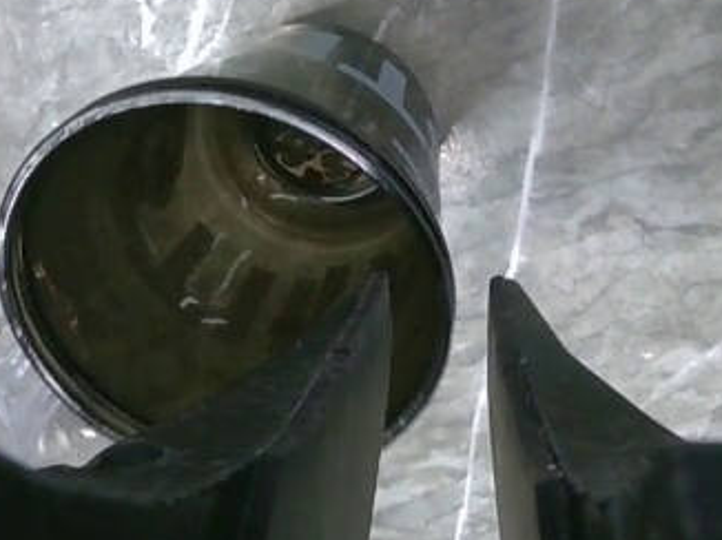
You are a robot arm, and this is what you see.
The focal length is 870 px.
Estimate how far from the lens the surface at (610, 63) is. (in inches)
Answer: Around 9.1in
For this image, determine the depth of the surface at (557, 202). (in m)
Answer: Around 0.256m
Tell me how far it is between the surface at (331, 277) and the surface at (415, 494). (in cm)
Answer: Around 13.9cm
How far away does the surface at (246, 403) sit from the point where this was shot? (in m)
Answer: Around 0.094m
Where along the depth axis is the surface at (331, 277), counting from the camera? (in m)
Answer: Around 0.215m
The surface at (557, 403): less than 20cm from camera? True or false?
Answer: True
